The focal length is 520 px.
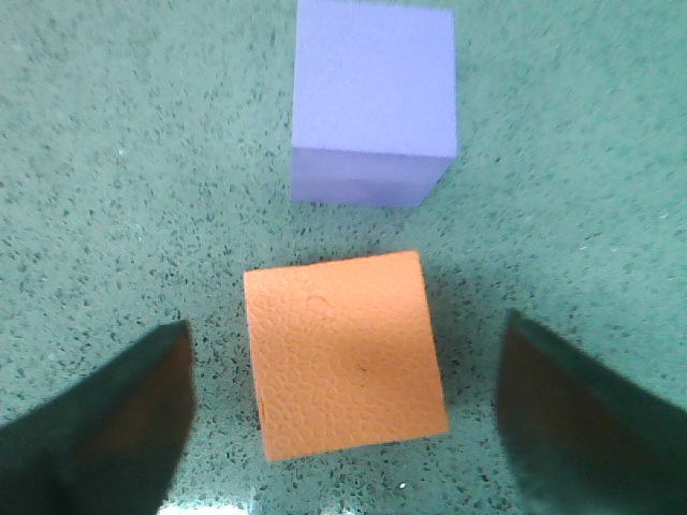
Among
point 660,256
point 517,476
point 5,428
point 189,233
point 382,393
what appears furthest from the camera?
point 660,256

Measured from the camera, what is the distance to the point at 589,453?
80 mm

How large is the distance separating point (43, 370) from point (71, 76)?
13.4 cm

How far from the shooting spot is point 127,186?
0.238 meters

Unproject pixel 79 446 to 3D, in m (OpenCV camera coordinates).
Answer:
(-0.034, 0.027, 0.068)

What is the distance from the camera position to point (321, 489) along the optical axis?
21.4 centimetres

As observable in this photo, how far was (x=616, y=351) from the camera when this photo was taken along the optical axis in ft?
0.793

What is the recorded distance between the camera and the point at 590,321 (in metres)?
0.244

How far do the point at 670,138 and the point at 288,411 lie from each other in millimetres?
241

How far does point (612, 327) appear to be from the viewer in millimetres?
244

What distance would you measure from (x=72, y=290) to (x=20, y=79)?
104mm

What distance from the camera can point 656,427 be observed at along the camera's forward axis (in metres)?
0.072

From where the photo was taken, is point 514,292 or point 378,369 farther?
point 514,292

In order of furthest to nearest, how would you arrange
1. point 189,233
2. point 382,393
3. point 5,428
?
1. point 189,233
2. point 382,393
3. point 5,428

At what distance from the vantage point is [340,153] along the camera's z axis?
192mm

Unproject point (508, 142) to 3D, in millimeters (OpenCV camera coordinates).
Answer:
(82, -46, 264)

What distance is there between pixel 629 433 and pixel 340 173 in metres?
0.152

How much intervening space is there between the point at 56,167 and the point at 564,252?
23.7cm

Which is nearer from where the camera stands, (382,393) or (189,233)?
(382,393)

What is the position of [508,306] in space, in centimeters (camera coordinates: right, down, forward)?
(7.5, 3.3, 24.2)

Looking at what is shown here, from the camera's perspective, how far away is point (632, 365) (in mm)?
241

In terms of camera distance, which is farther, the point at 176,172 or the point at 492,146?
the point at 492,146
